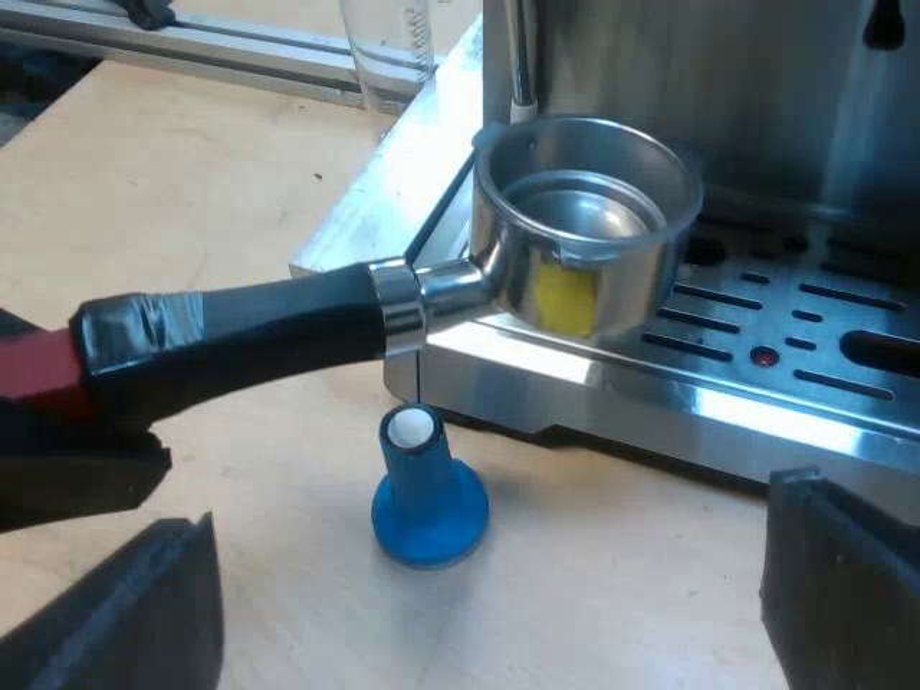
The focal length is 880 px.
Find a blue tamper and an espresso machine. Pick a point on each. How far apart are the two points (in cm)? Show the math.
Blue tamper: pixel (427, 496), depth ≈ 34.6 cm
Espresso machine: pixel (805, 101), depth ≈ 37.0 cm
Offset across the image ≈ 22.5 cm
Depth offset = 37.0 − 34.6 = 2.4 cm
Distance = √(offset across the image² + depth offset²) = √(22.5² + 2.4²) = 22.6 cm
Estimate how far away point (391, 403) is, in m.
0.425
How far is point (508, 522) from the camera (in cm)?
38.0
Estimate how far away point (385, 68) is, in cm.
49.2
